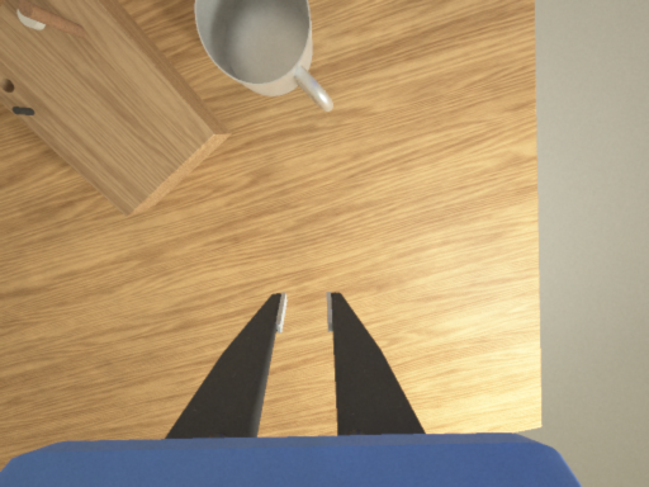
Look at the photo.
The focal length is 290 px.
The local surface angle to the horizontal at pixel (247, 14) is 0 degrees.
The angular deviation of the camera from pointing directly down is 21 degrees.
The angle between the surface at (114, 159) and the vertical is 90 degrees.
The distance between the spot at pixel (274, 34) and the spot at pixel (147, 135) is 13.9 centimeters.
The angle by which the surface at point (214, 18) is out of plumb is 0 degrees.
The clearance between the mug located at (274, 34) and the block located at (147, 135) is 3.9 centimeters.
